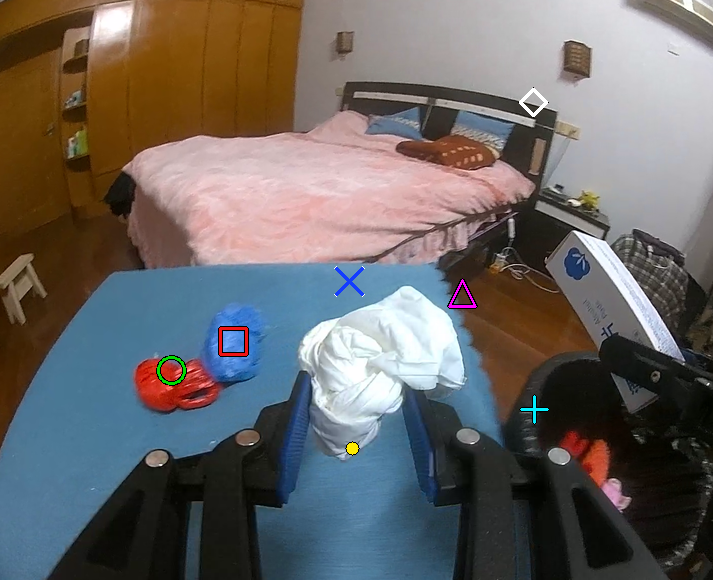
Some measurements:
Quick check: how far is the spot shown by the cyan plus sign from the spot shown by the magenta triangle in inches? 47.0 inches
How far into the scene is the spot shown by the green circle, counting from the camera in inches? 9.8 inches
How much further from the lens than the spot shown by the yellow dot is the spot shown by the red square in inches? 6.8 inches
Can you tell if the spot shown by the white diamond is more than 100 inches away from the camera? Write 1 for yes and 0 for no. 0
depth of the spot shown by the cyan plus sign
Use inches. 10.1 inches
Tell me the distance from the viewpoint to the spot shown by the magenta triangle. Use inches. 55.2 inches
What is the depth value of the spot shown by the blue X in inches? 18.7 inches
